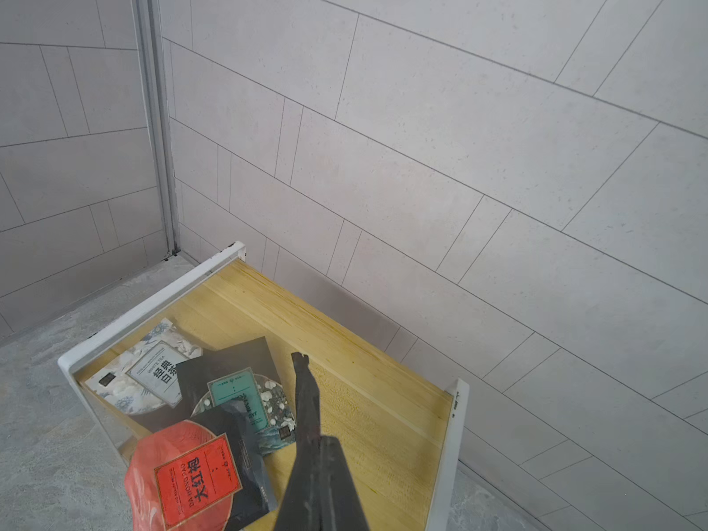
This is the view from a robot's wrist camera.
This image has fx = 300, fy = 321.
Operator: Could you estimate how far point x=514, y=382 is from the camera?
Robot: In this image, the depth of point x=514, y=382 is roughly 51.2 centimeters.
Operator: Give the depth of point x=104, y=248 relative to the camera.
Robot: Measured from the camera, point x=104, y=248 is 64.0 centimeters away.
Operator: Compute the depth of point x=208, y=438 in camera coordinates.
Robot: Point x=208, y=438 lies at roughly 20.4 centimeters from the camera.
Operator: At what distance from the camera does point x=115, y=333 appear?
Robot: The range from the camera to point x=115, y=333 is 22.0 centimeters.
